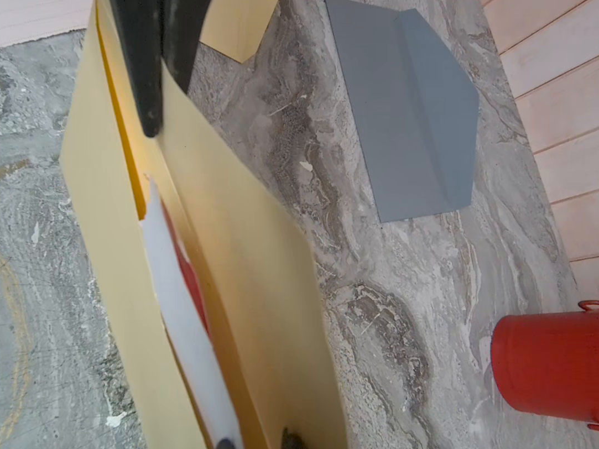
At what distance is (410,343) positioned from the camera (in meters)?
0.342

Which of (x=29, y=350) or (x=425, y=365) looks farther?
(x=425, y=365)

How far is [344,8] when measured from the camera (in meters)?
0.404

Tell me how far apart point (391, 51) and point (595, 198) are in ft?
1.071

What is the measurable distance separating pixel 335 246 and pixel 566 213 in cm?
39.7

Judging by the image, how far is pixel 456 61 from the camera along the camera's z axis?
1.623 ft

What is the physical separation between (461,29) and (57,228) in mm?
524

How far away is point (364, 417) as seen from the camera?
296 millimetres

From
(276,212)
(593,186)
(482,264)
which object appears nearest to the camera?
(276,212)

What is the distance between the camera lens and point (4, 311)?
0.188 m

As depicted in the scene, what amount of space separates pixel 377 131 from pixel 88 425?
0.334 m

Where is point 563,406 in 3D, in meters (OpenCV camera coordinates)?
(0.235, 0.154, 0.350)

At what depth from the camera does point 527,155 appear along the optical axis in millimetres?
533

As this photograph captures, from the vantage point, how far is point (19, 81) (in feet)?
0.723

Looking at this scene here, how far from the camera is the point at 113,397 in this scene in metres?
0.206

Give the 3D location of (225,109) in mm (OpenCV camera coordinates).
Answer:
(-61, -84, 296)

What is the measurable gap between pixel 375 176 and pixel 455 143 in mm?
141

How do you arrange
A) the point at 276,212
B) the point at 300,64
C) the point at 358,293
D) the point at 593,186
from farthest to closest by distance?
the point at 593,186, the point at 300,64, the point at 358,293, the point at 276,212

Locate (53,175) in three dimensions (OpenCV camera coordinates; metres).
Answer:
(-0.153, -0.028, 0.218)

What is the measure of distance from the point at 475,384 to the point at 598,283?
27.5 centimetres

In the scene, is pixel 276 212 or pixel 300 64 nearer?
pixel 276 212

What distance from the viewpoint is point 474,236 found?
0.430m

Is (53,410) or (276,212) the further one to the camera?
(53,410)
